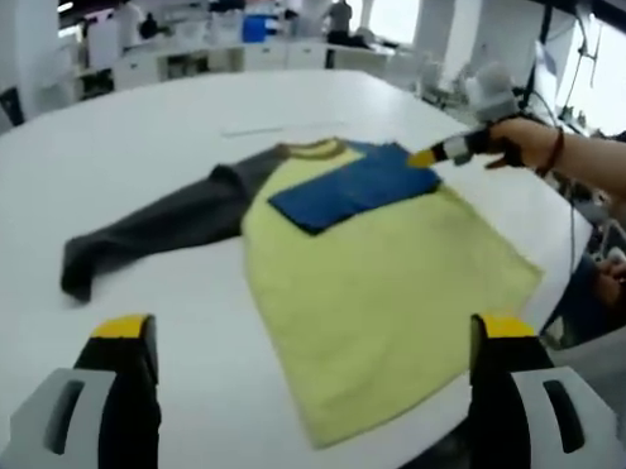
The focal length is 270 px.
The yellow garment at (383, 293) is at a depth of 0.3 metres.
The spot at (109, 253) and the yellow garment at (383, 293) are 0.3 metres apart.
Looking at the spot at (109, 253) and the spot at (473, 161), the camera sits closer to the spot at (109, 253).
The camera is separated from the spot at (361, 37) by 2.3 metres.
